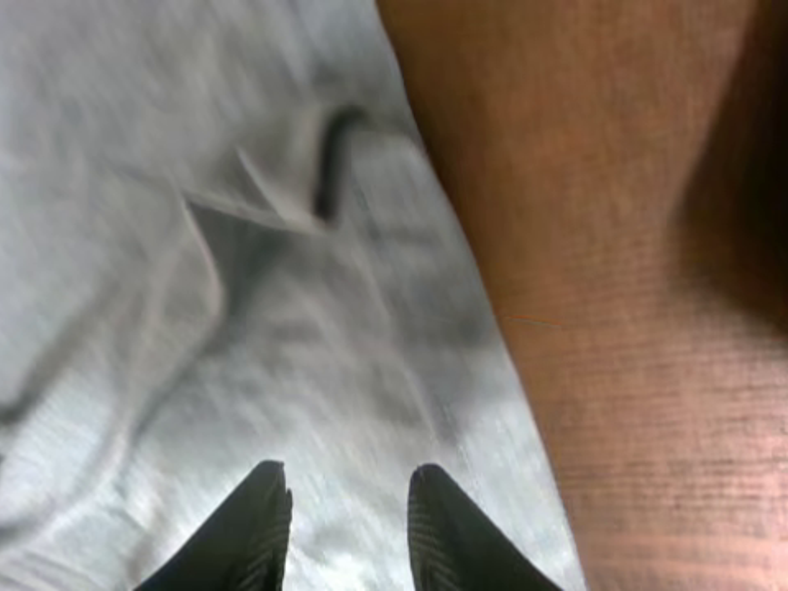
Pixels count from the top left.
The cloth at (x=123, y=325) is at a depth of 5.8 in.
The side-to-side move that centers the gripper on the cloth at (x=123, y=325) is 2.4 in to the left.
